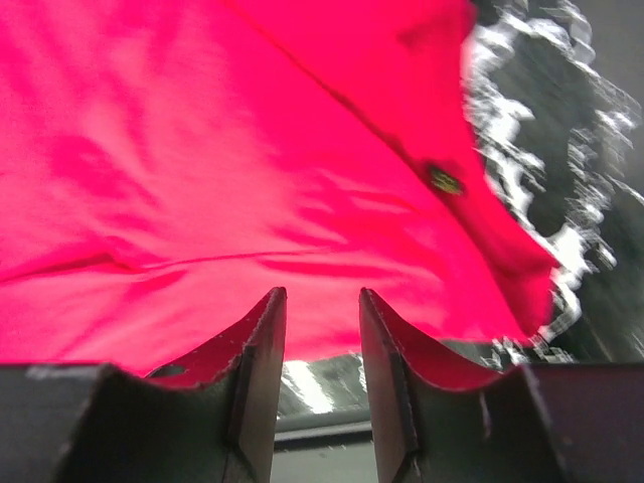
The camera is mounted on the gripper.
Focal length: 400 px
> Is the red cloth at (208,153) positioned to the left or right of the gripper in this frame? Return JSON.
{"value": "left"}
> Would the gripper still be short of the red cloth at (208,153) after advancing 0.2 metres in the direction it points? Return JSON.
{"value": false}
